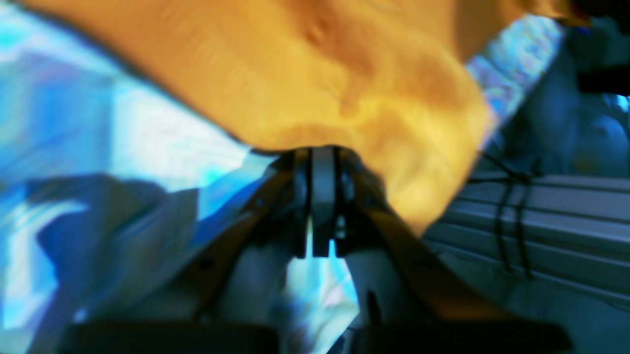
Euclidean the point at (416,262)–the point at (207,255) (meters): 0.05
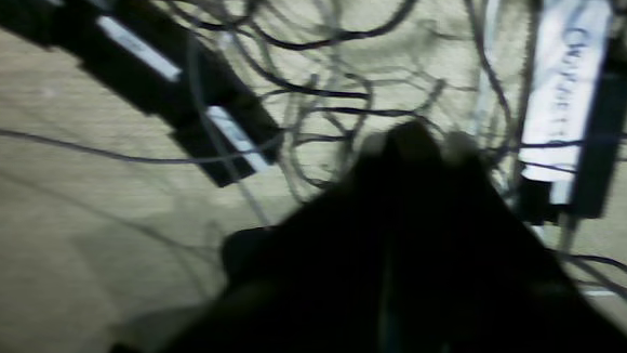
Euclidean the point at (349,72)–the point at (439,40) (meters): 0.11
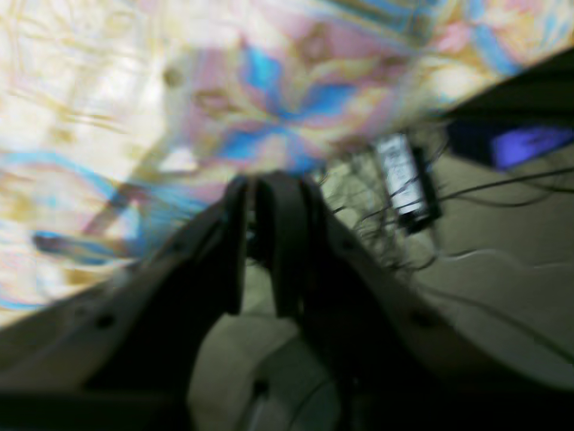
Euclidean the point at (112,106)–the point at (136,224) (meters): 0.05
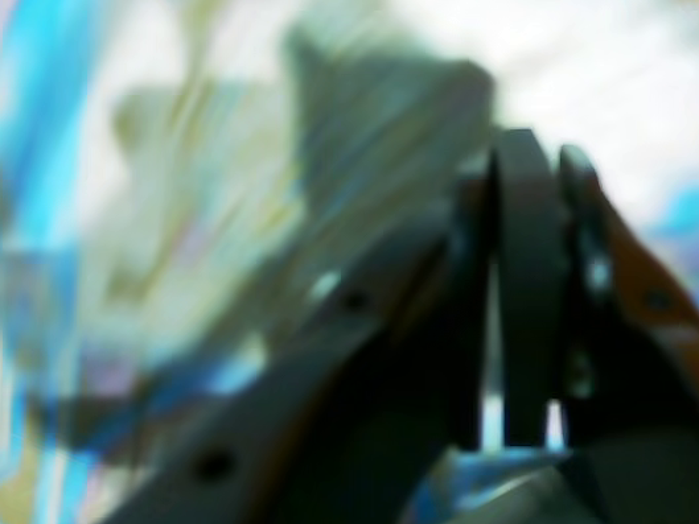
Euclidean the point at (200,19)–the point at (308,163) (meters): 0.03
